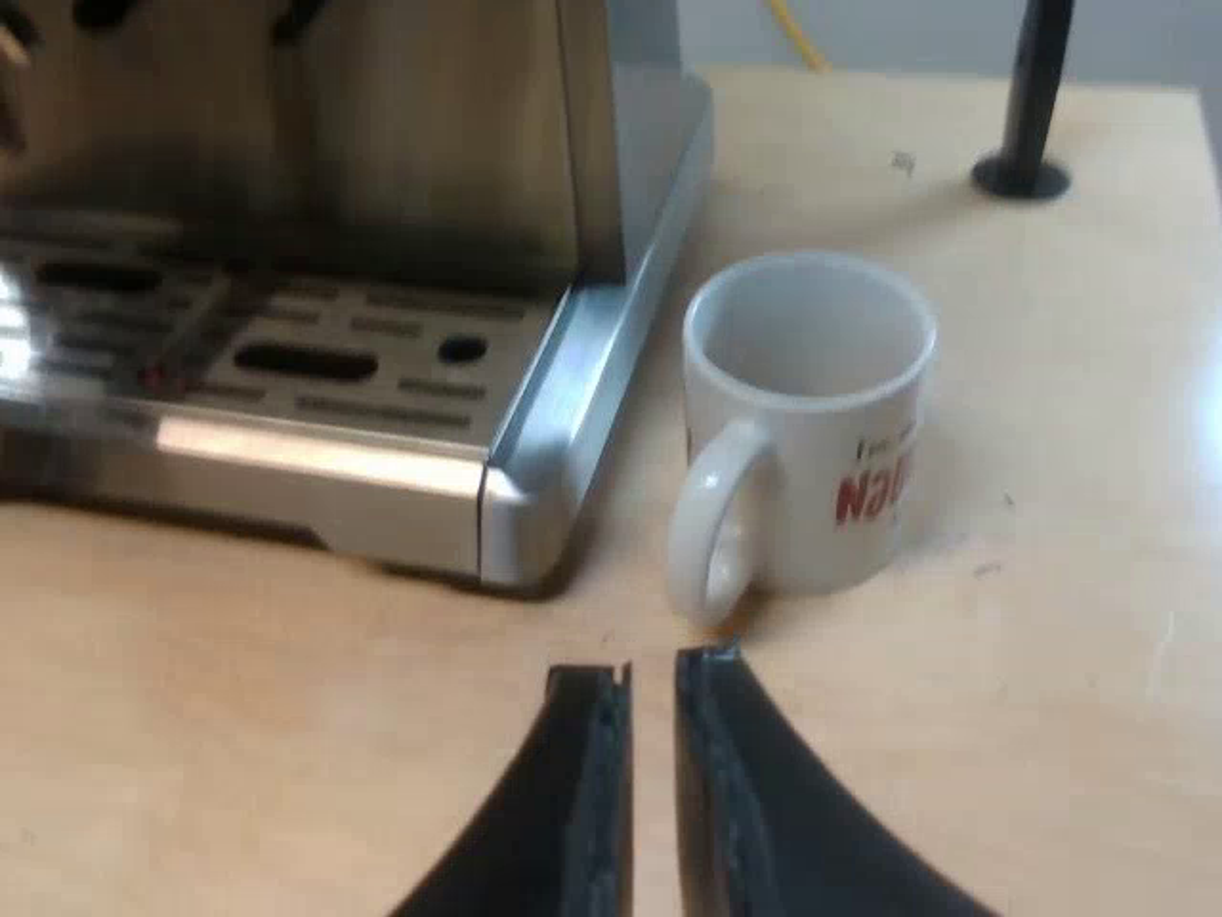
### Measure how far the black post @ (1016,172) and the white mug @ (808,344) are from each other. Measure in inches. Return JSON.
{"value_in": 9.1}

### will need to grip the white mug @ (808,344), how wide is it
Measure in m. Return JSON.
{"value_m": 0.073}

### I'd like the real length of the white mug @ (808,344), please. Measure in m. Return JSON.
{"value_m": 0.118}

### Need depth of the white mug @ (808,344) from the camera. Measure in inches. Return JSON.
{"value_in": 16.7}

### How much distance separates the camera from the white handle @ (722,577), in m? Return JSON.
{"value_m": 0.390}

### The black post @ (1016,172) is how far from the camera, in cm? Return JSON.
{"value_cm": 58.7}

